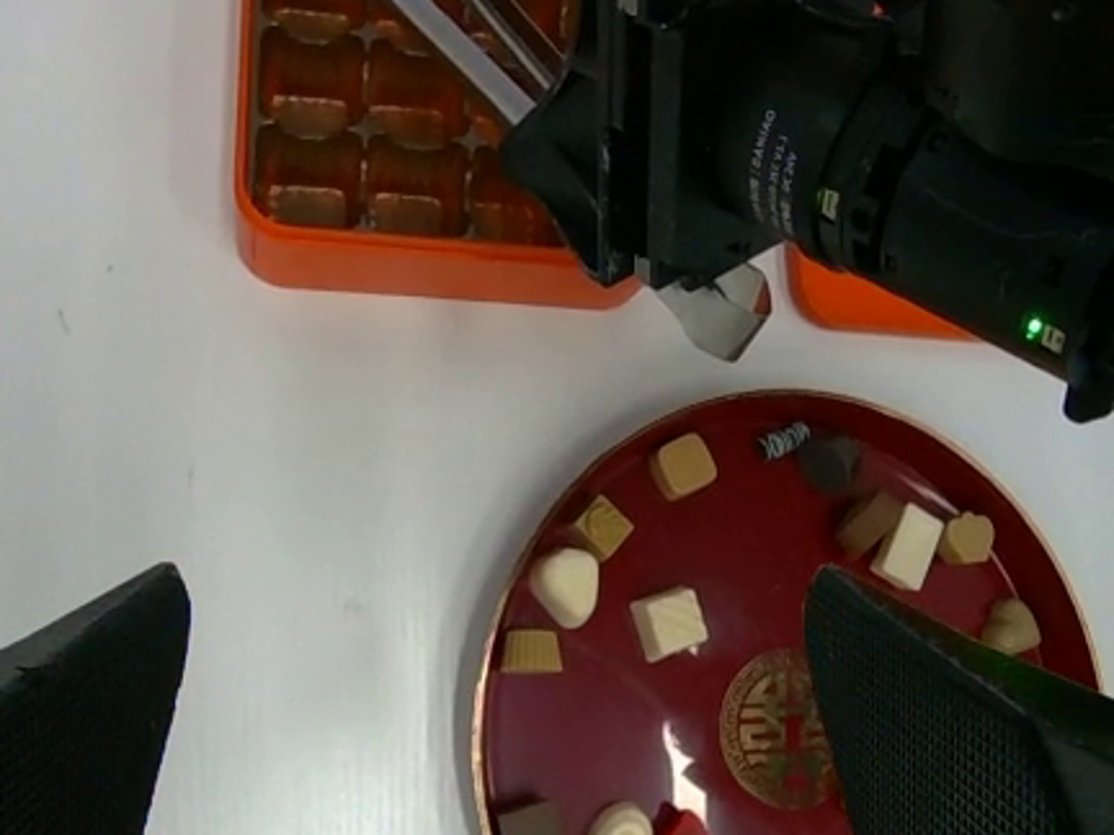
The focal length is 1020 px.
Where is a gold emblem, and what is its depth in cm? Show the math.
Location: (777, 748)
Edges: (754, 661), (790, 808)
Apparent size = sqrt((790 - 754)^2 + (808 - 661)^2) = 151 px
Physical size: about 6.6 cm
Depth = focal length * physical size / apparent size = 1020 * 6.6 / 151 = 44.6 cm
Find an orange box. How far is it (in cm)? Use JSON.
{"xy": [375, 189], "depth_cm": 44.3}
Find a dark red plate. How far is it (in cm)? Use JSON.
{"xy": [674, 735], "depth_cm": 43.8}
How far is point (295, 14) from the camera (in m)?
0.448
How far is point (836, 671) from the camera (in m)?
0.138
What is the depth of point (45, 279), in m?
0.411
